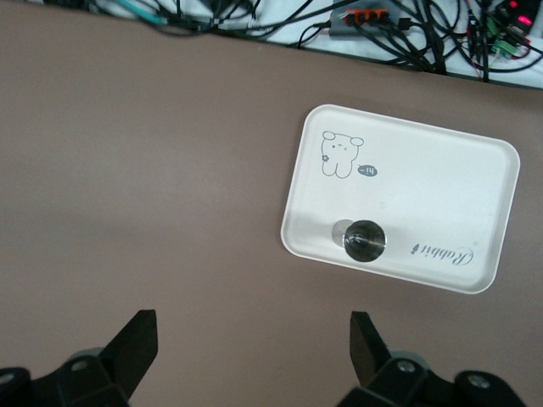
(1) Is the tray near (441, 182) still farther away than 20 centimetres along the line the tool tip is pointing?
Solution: yes
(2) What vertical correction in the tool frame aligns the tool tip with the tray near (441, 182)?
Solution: On the wrist cam picture, the tray near (441, 182) is away from where the fingers aim, vertically, by 7.0 centimetres up.
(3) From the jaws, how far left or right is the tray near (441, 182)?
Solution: The side offset from the fingertips to the tray near (441, 182) works out to 25.2 centimetres right.
